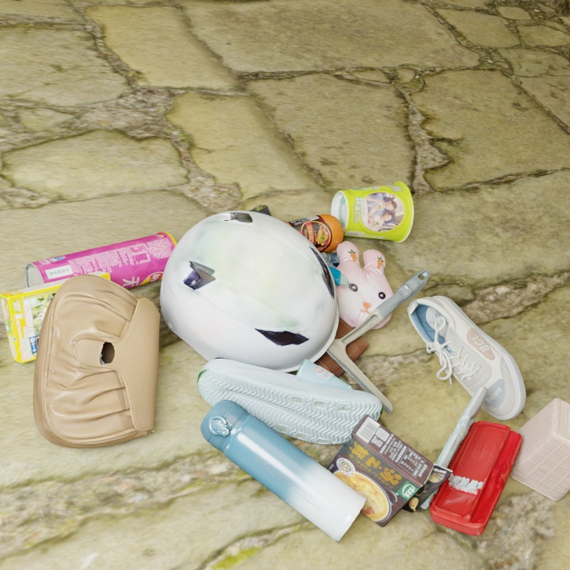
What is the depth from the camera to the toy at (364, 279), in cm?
118.1
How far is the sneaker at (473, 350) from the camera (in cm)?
113.4
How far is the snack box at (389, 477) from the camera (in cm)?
91.1
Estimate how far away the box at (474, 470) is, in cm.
98.8
